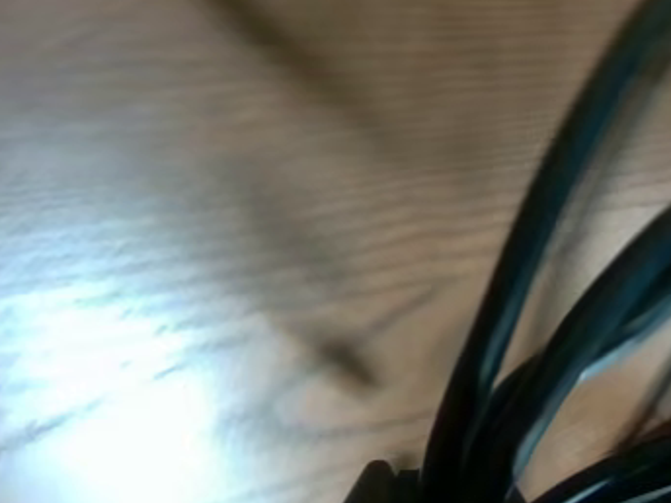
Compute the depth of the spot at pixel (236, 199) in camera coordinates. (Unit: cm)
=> Roughly 21.7 cm.
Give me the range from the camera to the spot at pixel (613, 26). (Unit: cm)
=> It's roughly 26.7 cm from the lens.
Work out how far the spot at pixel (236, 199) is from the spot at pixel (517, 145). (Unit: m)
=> Straight line: 0.125 m.
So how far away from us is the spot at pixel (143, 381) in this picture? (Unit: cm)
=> It's about 22.8 cm away.
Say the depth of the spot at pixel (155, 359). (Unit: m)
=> Maybe 0.226 m.
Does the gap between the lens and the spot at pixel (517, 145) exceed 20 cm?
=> yes
